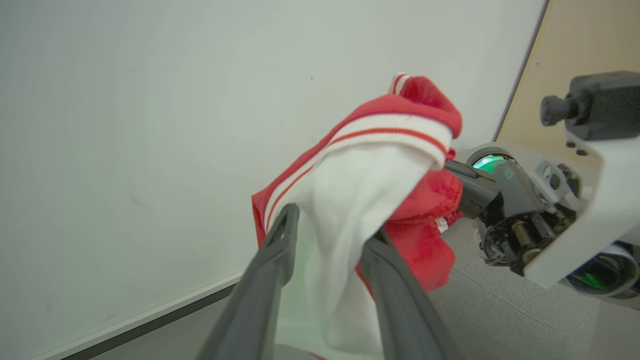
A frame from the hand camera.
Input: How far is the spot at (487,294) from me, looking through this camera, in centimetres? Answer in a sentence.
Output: The distance between the camera and the spot at (487,294) comes out to 41.4 centimeters.
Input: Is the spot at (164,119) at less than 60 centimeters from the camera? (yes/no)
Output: yes
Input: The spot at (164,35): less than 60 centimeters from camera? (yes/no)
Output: yes
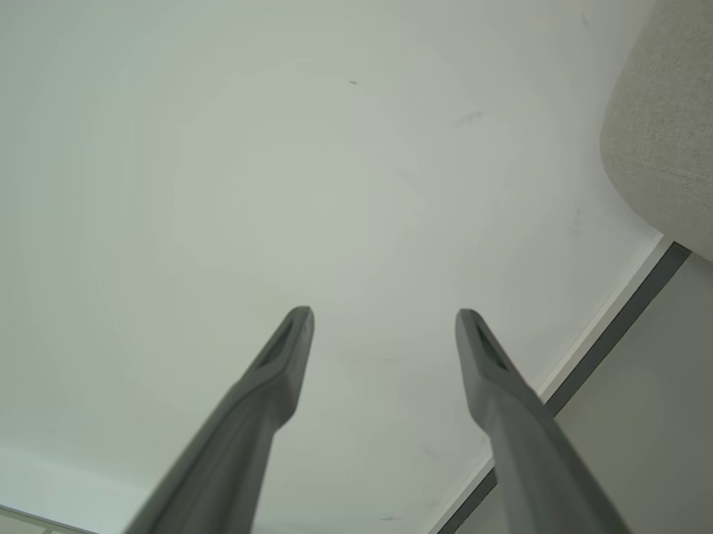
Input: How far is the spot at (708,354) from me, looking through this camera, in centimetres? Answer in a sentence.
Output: The distance between the camera and the spot at (708,354) comes out to 44.2 centimeters.
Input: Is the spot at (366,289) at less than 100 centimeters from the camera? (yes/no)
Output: yes
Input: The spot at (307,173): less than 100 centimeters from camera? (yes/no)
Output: yes
